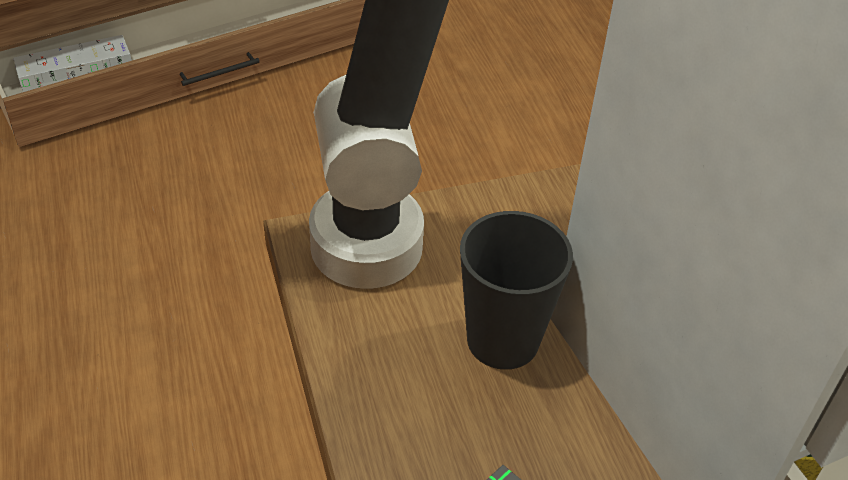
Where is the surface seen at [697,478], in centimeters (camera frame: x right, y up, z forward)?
(15.7, -13.7, 59.7)

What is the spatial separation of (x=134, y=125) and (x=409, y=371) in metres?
1.54

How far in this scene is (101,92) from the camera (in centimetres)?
201.5

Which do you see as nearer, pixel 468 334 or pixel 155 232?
pixel 468 334

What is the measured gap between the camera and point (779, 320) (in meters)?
0.48

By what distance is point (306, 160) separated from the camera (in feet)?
6.66

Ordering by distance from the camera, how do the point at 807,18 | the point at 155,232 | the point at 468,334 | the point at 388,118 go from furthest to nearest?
the point at 155,232, the point at 468,334, the point at 388,118, the point at 807,18

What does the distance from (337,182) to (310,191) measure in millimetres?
1321

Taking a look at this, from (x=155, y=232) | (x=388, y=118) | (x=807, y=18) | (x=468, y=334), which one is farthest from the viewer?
(x=155, y=232)

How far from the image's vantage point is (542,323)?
2.159ft

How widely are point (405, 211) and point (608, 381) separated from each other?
0.19 metres

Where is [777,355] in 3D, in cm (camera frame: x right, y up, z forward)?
(16.7, -5.5, 49.3)

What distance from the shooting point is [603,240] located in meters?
0.62

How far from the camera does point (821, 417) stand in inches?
19.65

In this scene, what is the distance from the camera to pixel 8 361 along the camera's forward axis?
1676mm

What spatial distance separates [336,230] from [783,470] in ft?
1.11

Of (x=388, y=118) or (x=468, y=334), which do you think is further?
(x=468, y=334)

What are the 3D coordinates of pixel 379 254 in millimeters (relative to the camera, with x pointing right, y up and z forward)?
(-30, -10, 711)

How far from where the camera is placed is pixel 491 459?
644 mm

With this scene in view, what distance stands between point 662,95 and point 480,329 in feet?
0.69

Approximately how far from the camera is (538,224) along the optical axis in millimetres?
665

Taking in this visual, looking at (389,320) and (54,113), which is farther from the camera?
(54,113)

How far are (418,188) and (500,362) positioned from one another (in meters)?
1.32
